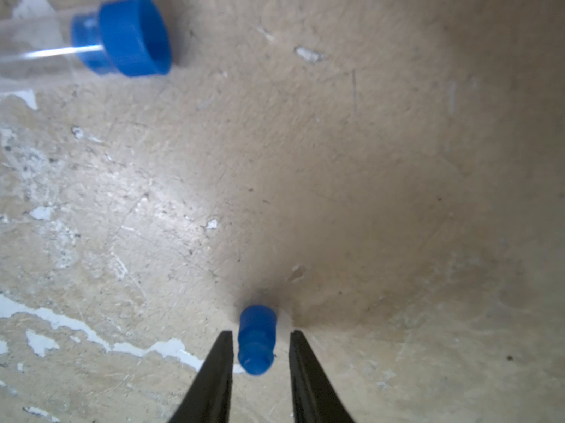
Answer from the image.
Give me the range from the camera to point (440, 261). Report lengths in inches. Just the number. 3.8
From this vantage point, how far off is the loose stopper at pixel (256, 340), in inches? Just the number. 3.6
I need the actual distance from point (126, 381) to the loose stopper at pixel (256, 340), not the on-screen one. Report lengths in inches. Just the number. 3.3
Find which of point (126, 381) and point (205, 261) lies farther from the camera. point (126, 381)
